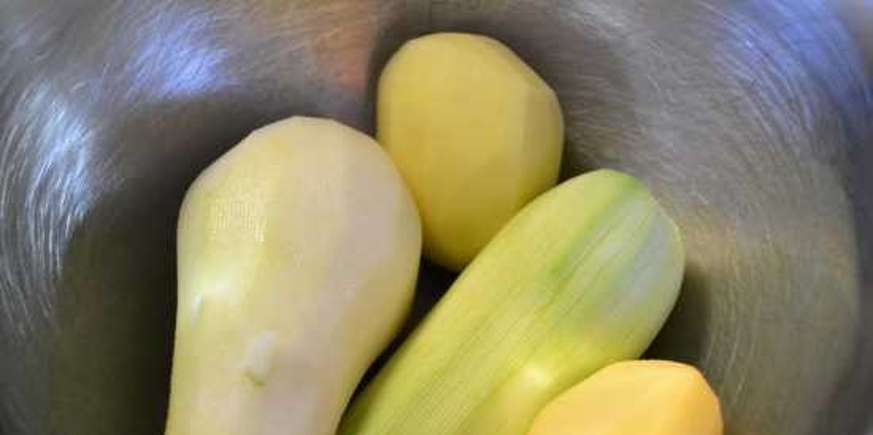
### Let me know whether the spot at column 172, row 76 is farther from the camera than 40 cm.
Yes.

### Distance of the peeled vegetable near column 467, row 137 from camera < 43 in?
Yes.

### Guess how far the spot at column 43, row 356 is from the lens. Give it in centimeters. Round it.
46 cm or so.

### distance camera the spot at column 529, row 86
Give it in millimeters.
That's 513 mm.

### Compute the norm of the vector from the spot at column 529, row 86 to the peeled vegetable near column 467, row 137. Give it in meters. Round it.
My estimate is 0.03 m.

